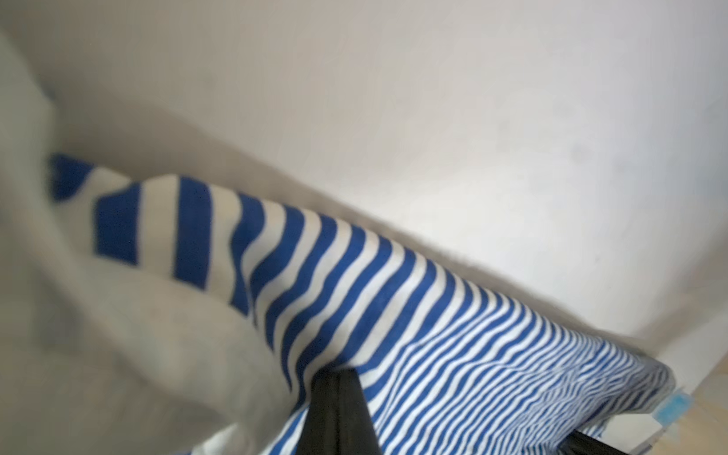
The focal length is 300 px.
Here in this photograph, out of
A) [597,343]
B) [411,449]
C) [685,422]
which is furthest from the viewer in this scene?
[685,422]

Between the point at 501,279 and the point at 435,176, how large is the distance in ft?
0.184

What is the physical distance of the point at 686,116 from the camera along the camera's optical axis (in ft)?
0.372

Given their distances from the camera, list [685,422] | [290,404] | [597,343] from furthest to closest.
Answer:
[685,422] → [597,343] → [290,404]

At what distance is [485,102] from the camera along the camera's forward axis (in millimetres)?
71

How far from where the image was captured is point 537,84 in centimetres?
7.5

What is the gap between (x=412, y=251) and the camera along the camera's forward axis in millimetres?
85

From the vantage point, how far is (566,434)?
237 mm

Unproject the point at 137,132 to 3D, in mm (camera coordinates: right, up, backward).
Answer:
(-37, 14, -44)

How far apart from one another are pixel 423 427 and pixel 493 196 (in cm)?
10.6

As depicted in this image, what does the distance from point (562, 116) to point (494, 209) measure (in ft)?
0.093

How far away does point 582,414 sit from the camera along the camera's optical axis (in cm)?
22.4

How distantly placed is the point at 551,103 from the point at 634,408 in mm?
276

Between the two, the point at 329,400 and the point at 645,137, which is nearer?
the point at 329,400

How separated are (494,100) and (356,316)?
0.064 metres

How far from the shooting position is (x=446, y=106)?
0.067 metres

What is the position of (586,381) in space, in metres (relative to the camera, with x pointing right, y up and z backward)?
(0.134, -0.087, -0.197)

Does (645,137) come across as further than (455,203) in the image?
Yes

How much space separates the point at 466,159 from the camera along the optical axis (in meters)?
0.076

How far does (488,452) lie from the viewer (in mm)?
188

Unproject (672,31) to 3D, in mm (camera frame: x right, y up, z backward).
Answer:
(85, 51, -89)

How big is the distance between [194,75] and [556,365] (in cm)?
19.7
